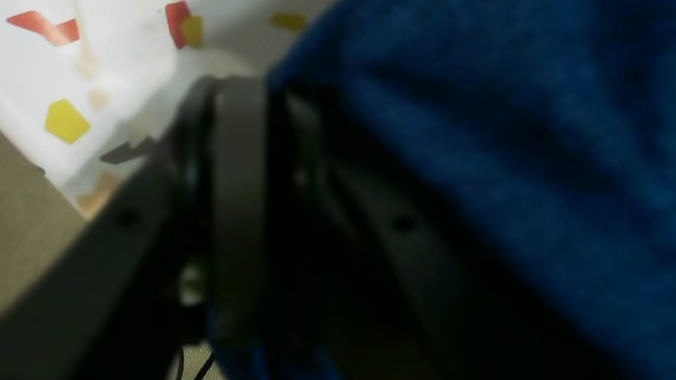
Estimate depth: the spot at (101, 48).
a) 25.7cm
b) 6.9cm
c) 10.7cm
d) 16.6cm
d

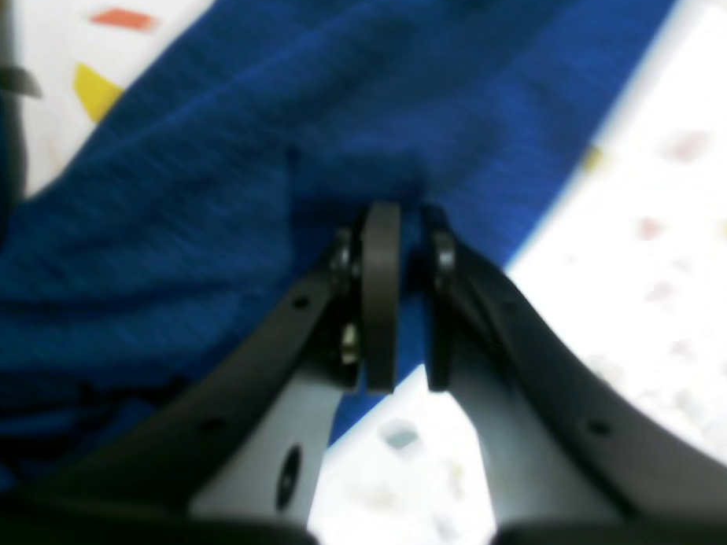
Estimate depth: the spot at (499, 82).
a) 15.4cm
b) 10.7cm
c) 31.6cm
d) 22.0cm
b

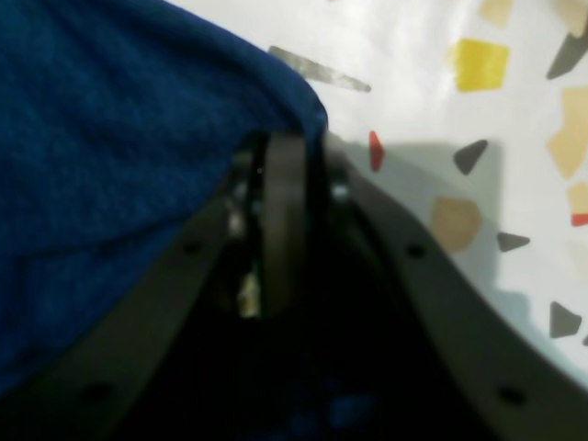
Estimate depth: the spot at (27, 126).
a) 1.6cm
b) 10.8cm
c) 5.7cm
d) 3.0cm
b

